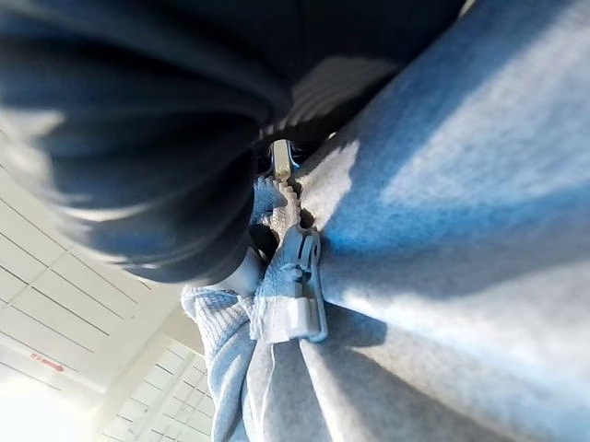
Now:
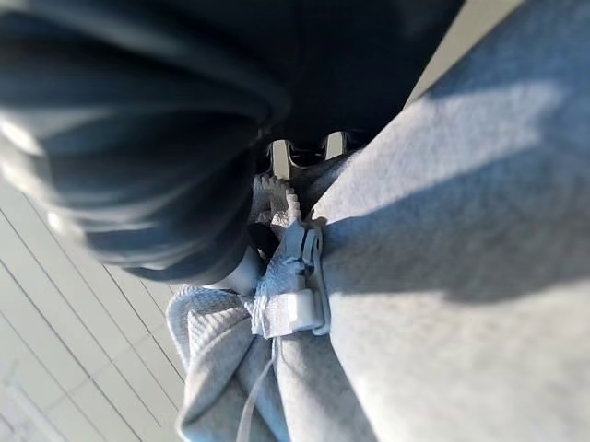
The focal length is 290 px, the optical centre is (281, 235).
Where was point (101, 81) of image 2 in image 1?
on the gripper
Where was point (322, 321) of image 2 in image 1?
moved
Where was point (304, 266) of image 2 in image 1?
moved
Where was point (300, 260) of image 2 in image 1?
moved
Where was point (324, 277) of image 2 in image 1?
moved
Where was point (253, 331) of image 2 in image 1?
on the gripper
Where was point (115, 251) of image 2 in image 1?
on the gripper
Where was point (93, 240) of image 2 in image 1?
on the gripper
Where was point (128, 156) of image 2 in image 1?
on the gripper
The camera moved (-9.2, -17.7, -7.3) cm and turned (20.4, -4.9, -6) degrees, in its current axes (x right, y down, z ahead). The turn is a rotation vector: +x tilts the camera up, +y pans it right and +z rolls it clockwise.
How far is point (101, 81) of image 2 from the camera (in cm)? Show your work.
Same point in image 1: it moves with the camera, so can't triangulate
Depth by eye ≈ 4.2 cm
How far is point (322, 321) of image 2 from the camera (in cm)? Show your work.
Same point in image 1: it moved, so can't triangulate
Depth by eye ≈ 8.0 cm
